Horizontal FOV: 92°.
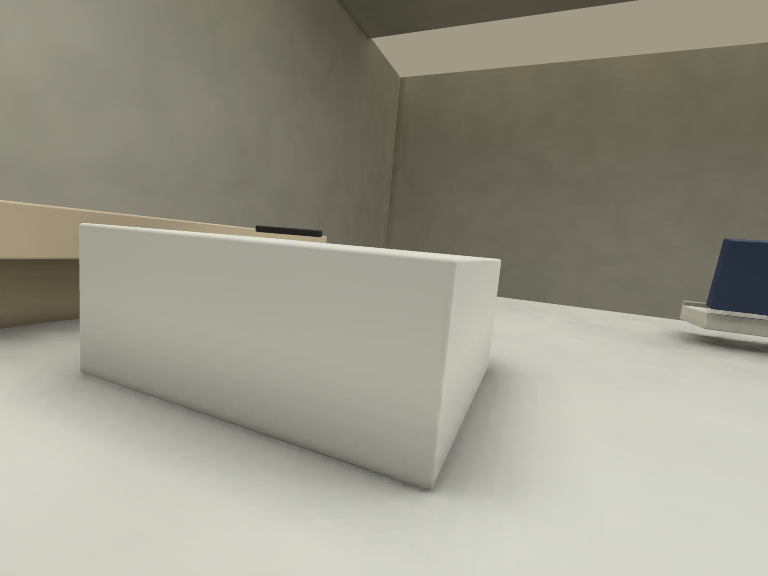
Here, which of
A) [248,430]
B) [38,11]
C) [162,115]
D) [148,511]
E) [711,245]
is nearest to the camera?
[148,511]

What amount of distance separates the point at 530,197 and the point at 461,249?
0.97m

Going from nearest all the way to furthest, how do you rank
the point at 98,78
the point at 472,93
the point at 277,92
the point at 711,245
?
the point at 98,78
the point at 277,92
the point at 711,245
the point at 472,93

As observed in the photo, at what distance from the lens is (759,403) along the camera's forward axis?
276 millimetres

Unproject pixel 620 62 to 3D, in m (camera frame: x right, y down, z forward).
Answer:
(2.435, -2.322, 3.782)

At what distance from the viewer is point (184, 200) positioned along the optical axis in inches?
82.33

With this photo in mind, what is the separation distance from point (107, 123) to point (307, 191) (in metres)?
1.60

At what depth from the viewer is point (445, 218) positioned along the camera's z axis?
15.050 feet

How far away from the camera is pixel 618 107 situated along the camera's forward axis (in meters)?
3.82

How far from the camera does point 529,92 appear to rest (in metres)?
4.12

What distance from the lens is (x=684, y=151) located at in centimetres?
363.3

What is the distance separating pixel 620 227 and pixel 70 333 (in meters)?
4.57

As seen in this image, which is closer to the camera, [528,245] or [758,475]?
[758,475]

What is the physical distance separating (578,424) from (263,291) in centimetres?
18.9

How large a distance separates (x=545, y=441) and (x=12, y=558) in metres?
0.20

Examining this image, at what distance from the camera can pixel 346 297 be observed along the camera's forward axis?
148mm

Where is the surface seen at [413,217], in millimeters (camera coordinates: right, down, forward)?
(381, -911, 4745)

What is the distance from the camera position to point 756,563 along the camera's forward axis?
0.12 meters

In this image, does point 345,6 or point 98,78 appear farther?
point 345,6

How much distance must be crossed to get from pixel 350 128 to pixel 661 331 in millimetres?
3626

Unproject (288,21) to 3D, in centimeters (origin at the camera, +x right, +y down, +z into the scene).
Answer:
(-69.8, -194.8, 268.6)

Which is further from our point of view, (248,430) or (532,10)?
(532,10)

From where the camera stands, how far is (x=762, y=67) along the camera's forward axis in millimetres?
3372
